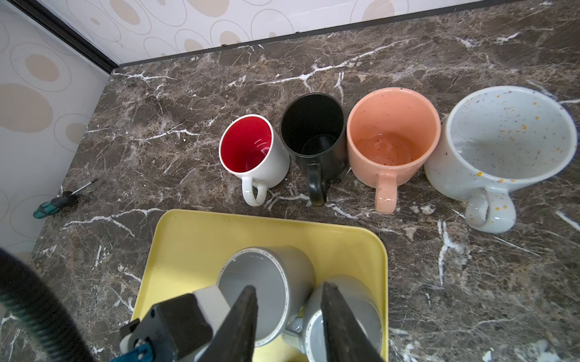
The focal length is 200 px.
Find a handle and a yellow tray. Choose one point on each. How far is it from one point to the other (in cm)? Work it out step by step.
Handle: pixel (490, 211), depth: about 17.4 cm
Yellow tray: pixel (198, 239), depth: about 34.6 cm
Difference across the image: about 33.6 cm
Depth difference = 34.6 - 17.4 = 17.2 cm
Total distance = sqrt(difference across the image^2 + depth difference^2) = sqrt(33.6^2 + 17.2^2) = 37.7 cm
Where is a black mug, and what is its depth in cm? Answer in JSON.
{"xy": [313, 127], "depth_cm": 30.5}
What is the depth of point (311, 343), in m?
0.168
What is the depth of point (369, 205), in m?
0.286
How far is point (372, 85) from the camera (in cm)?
33.9
